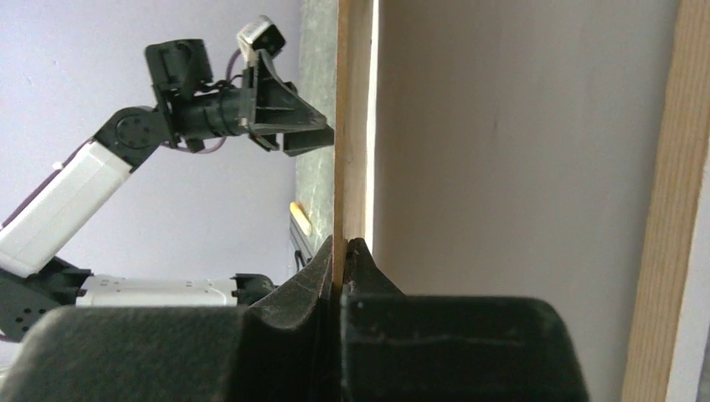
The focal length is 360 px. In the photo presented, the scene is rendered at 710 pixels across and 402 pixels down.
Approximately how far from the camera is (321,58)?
0.593 metres

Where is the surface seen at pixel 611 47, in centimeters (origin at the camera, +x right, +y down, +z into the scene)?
(11.3, -6.8, 16.2)

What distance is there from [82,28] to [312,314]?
77.5 centimetres

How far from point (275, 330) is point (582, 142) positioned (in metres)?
0.186

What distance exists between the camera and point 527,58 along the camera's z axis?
0.675 ft

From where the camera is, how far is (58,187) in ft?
1.362

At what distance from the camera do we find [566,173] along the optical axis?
0.614 feet

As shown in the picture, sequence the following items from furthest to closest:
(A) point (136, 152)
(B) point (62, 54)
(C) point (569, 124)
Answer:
(B) point (62, 54) > (A) point (136, 152) > (C) point (569, 124)

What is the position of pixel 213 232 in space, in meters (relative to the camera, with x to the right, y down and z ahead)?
(-0.326, 0.073, 0.799)

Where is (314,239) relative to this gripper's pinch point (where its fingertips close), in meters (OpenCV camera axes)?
(-0.083, 0.056, 0.535)

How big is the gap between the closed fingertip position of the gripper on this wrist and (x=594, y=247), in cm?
12.2

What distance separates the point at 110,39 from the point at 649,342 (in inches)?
31.80

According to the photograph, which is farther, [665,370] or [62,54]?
[62,54]

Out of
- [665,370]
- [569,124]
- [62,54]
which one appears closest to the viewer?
[665,370]

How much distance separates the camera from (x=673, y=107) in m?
0.142

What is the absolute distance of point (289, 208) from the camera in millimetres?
849

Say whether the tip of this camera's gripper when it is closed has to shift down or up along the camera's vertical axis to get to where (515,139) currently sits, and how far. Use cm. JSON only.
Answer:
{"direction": "up", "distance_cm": 5.5}

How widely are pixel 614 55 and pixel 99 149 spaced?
1.602 feet

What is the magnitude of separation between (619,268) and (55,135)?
2.715ft

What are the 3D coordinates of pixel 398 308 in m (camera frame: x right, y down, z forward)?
(0.003, 0.010, 0.033)

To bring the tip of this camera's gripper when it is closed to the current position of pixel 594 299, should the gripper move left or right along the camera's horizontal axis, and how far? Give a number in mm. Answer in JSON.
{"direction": "right", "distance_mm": 120}

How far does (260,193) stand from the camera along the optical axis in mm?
811

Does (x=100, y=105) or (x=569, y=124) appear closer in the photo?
(x=569, y=124)

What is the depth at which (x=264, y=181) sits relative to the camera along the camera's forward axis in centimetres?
80.6

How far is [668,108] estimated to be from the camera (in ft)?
0.471

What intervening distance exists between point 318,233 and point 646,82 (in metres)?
0.545
